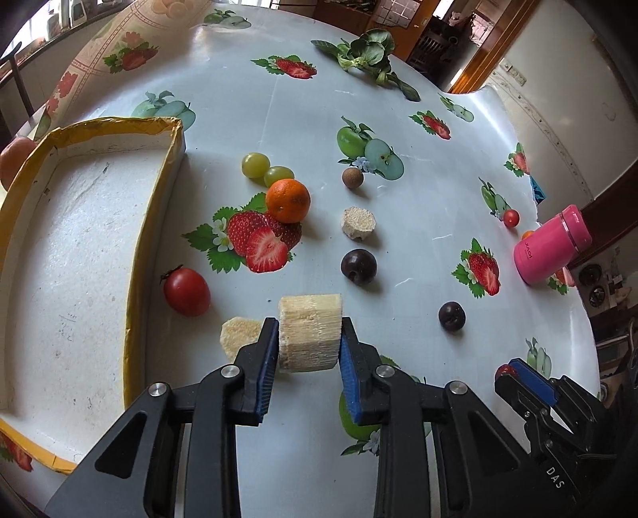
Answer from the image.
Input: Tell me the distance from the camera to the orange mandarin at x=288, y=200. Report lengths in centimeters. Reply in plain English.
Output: Seen from the camera, the orange mandarin at x=288, y=200 lies at a depth of 17.9 centimetres.
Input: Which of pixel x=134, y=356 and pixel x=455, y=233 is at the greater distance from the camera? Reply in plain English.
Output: Given pixel x=134, y=356 and pixel x=455, y=233, the farther one from the lens is pixel x=455, y=233.
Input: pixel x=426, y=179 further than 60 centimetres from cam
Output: No.
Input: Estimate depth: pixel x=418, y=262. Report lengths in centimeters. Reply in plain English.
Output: The image puts pixel x=418, y=262 at a depth of 22.1 centimetres.
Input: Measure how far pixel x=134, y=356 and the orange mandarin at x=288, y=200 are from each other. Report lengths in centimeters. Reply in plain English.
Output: The estimated distance from the orange mandarin at x=288, y=200 to pixel x=134, y=356 is 15.0 centimetres.
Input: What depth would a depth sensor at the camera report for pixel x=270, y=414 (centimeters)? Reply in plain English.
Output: In this image, the depth of pixel x=270, y=414 is roughly 13.9 centimetres.
